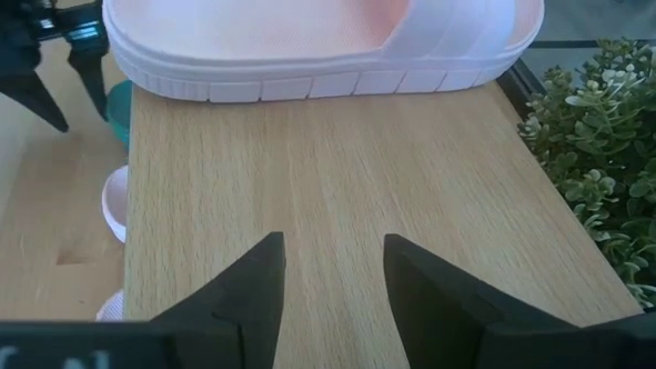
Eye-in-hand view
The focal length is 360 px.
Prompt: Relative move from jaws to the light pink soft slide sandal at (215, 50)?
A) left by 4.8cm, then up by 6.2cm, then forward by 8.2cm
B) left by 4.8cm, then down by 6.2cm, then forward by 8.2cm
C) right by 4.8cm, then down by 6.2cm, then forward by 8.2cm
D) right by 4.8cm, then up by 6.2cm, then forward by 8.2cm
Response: A

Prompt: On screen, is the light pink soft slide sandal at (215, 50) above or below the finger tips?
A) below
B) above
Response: B

